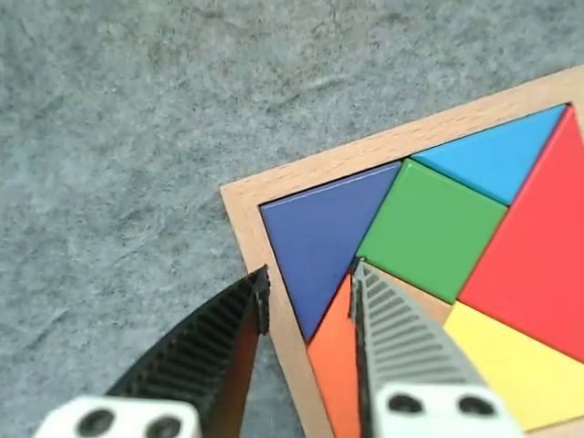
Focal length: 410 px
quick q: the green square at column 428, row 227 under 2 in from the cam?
no
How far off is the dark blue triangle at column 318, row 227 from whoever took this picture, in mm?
approx. 132 mm
